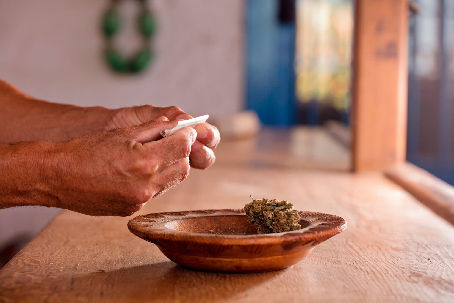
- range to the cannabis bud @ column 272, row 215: 57 centimetres
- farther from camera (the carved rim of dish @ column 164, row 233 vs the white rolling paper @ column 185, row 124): the white rolling paper
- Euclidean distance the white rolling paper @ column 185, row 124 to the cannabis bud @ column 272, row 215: 12 centimetres
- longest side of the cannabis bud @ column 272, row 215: 5 centimetres
